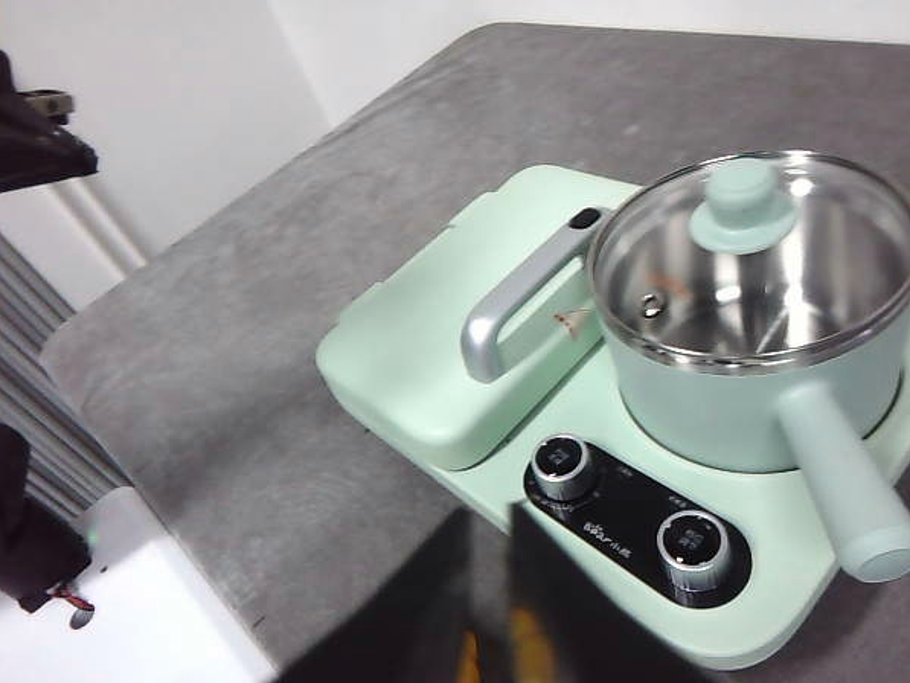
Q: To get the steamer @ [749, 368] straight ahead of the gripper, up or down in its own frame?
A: down
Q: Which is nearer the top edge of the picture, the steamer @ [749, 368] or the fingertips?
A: the steamer @ [749, 368]
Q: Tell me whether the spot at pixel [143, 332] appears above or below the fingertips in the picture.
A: above
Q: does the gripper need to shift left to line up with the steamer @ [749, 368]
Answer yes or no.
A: no
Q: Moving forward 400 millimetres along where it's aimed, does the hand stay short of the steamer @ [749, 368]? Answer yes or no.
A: no
